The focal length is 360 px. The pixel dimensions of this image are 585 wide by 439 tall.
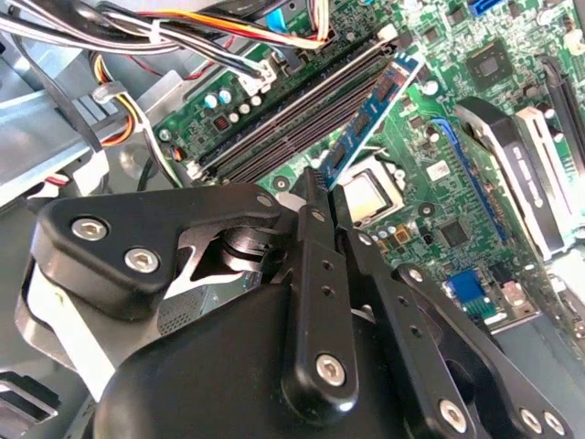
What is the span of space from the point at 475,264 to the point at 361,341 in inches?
9.27

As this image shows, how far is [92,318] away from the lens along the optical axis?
70mm

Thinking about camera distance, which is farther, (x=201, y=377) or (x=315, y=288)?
(x=315, y=288)

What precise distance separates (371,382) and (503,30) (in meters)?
0.213

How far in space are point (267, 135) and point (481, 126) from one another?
0.124 m

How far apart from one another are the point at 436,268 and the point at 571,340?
0.309ft

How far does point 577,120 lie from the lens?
21.2 cm

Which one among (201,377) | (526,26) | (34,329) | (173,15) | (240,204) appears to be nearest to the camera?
(201,377)

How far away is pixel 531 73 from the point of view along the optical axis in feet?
0.691

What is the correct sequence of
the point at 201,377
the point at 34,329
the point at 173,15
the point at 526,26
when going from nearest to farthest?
the point at 201,377
the point at 34,329
the point at 173,15
the point at 526,26

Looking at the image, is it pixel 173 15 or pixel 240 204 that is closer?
pixel 240 204

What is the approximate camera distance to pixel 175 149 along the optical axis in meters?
0.237

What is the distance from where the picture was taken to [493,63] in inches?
8.23

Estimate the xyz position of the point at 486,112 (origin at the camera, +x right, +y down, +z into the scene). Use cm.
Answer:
(9.3, -5.0, 17.1)

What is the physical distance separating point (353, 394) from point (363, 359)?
0.017 meters

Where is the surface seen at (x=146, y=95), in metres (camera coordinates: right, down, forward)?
(-0.095, -0.080, 0.237)

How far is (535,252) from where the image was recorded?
0.620ft

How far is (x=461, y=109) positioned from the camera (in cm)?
18.9

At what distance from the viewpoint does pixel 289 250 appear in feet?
0.361

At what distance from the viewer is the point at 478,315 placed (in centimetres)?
24.0

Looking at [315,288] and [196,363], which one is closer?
[196,363]

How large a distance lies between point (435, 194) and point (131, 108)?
0.208 m

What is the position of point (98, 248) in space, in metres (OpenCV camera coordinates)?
(-0.038, 0.006, 0.071)
